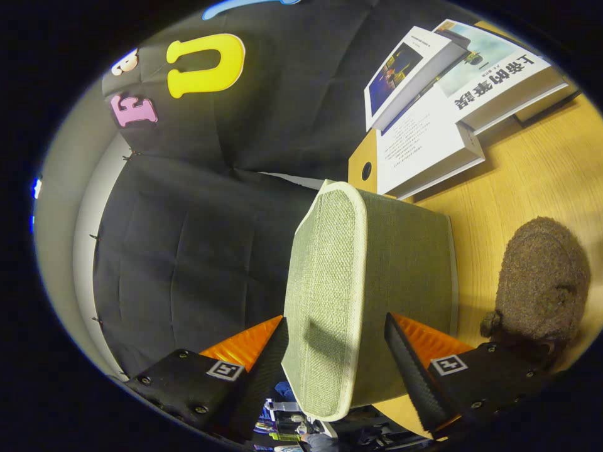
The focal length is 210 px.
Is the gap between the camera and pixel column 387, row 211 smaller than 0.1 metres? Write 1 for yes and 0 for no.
0
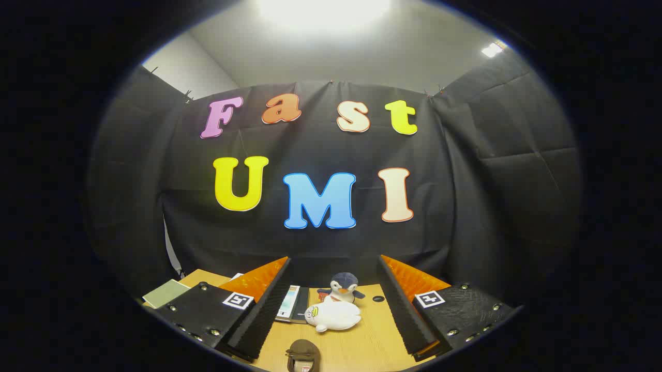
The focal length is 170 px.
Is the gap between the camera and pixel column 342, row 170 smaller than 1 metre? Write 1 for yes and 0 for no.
1
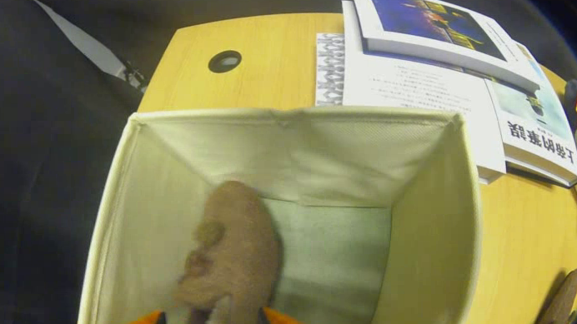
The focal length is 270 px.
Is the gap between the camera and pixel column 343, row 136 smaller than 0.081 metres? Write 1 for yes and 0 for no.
0
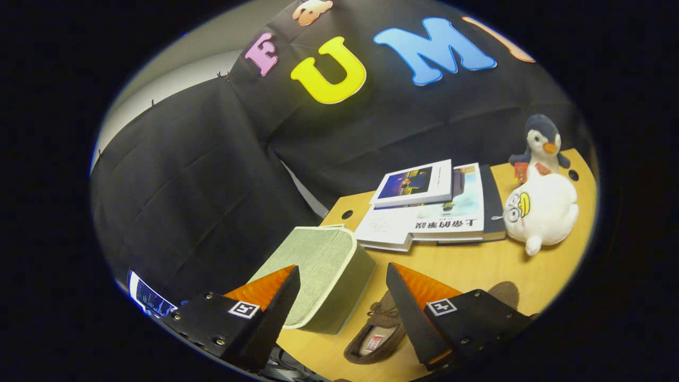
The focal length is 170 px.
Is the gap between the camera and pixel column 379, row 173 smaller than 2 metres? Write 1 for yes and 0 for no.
1
